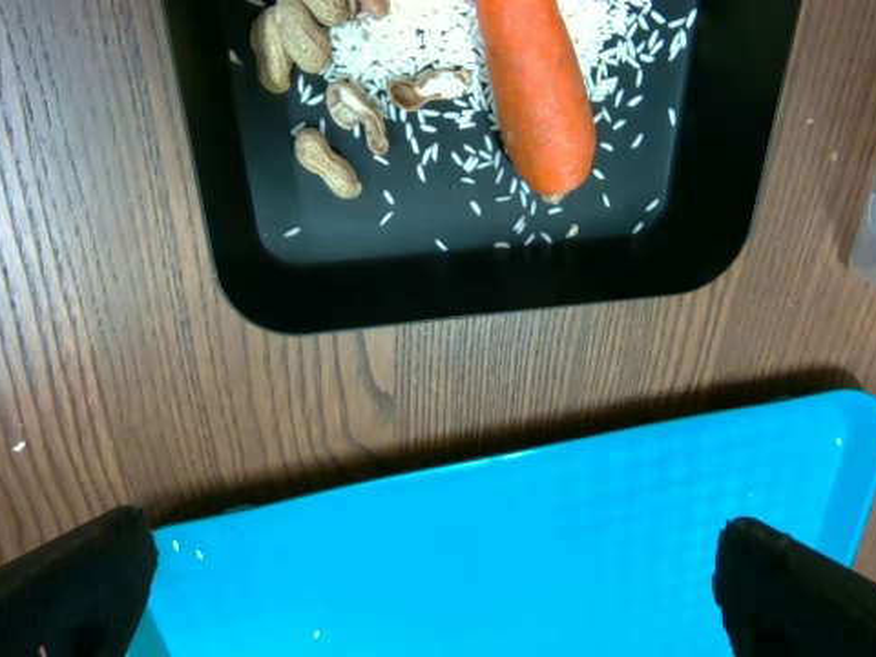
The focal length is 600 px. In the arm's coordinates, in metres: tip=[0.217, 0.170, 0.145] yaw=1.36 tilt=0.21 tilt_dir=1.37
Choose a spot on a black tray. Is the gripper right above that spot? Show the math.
Black tray: pixel (364, 274)
Where the gripper would land: (352, 248)
Offset right in the image ≈ 0.004 m
Offset up in the image ≈ -0.009 m
Image right, in the arm's axes = (cos(yaw), sin(yaw)) = (cos(1.36), sin(1.36)) = (0.209, 0.978)
Image up, in the arm's axes = (-sin(yaw), cos(yaw)) = (-0.978, 0.209)
Move = offset right · image right + offset up · image up = 0.004 · (0.209, 0.978) + (-0.009) · (-0.978, 0.209) = (0.010, 0.002) m
New position = tip + move = (0.217, 0.170) + (0.010, 0.002) = (0.227, 0.172) m
Length of the move = √(0.010² + 0.002²) = 0.010 m
Lined up (within 0.02 m)? 0.010 < 0.02, so yes
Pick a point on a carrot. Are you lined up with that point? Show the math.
Carrot: pixel (537, 79)
Where the gripper would land: (352, 248)
Offset right in the image ≈ 0.058 m
Offset up in the image ≈ 0.062 m
Image right, in the arm's axes = (cos(yaw), sin(yaw)) = (cos(1.36), sin(1.36)) = (0.209, 0.978)
Image up, in the arm's axes = (-sin(yaw), cos(yaw)) = (-0.978, 0.209)
Move = offset right · image right + offset up · image up = 0.058 · (0.209, 0.978) + 0.062 · (-0.978, 0.209) = (-0.049, 0.070) m
New position = tip + move = (0.217, 0.170) + (-0.049, 0.070) = (0.168, 0.240) m
Length of the move = √((-0.049)² + 0.070²) = 0.085 m
Lined up (within 0.02 m)? 0.085 ≥ 0.02, so no
